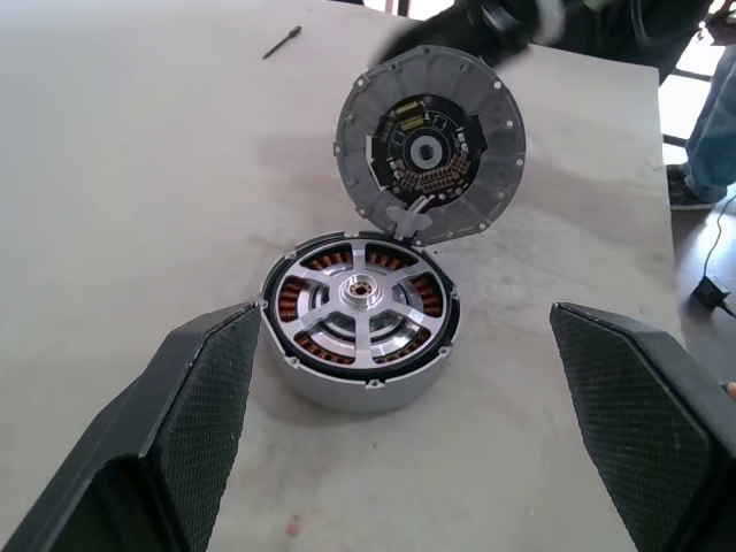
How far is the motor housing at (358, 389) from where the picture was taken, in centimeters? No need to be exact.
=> about 18 centimetres
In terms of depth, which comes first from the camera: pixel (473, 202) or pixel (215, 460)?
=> pixel (215, 460)
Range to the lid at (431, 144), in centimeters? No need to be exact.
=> about 21 centimetres
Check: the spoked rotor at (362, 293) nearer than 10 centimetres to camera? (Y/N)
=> N
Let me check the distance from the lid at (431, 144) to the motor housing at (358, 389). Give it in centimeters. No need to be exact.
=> about 12 centimetres
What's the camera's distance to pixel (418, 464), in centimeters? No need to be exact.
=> about 18 centimetres
